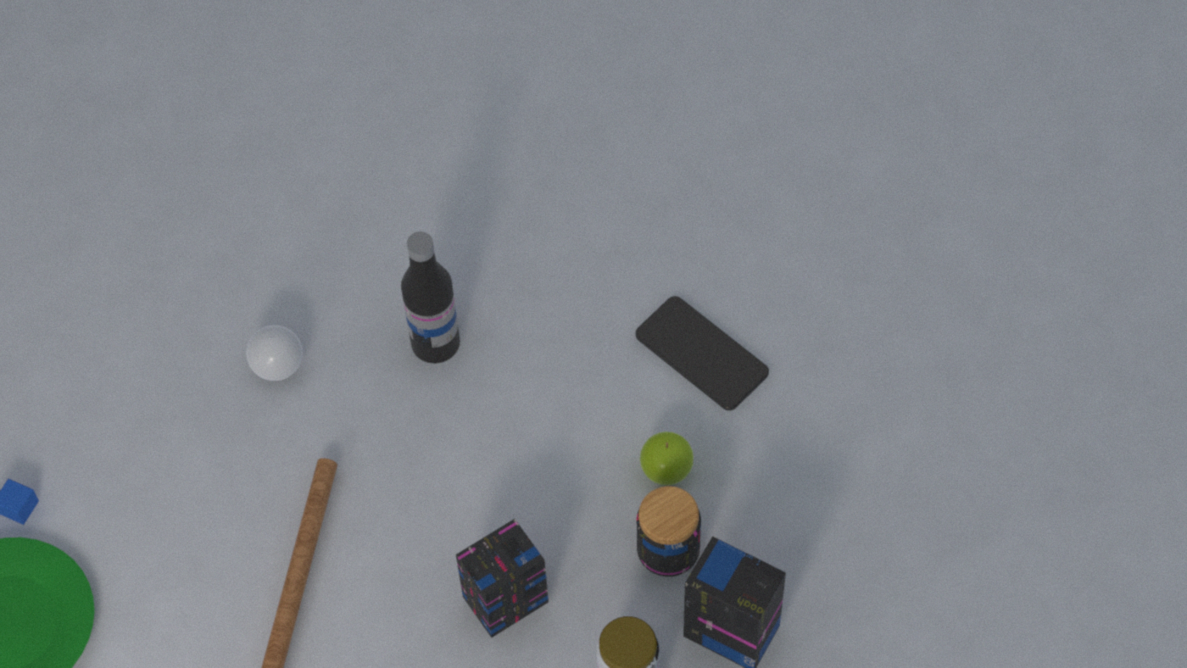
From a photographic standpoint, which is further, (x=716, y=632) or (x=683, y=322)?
(x=683, y=322)

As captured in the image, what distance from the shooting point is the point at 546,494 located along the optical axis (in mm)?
2886

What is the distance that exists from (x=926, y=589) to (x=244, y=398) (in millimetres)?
841

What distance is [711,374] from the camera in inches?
116.15

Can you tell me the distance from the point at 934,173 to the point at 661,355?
43.5 cm

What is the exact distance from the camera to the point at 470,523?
2869mm

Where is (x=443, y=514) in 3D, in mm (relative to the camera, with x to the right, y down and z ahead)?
(-175, 211, 2876)

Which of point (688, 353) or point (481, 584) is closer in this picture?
point (481, 584)

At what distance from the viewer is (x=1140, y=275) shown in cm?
301.5

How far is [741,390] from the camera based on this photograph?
9.641 ft

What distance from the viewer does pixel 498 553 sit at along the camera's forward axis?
8.915ft

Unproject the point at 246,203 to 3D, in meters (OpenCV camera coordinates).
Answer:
(-0.437, -0.165, 3.094)

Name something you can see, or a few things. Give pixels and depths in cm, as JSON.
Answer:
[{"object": "phone", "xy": [702, 353], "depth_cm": 296.5}, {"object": "jar", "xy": [627, 644], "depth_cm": 266.8}]

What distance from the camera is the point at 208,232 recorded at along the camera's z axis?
120.99 inches

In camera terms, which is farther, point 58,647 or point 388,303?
point 388,303

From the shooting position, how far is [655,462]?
2.846 meters

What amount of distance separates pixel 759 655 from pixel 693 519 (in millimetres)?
169

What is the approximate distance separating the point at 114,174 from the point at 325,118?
0.275 meters
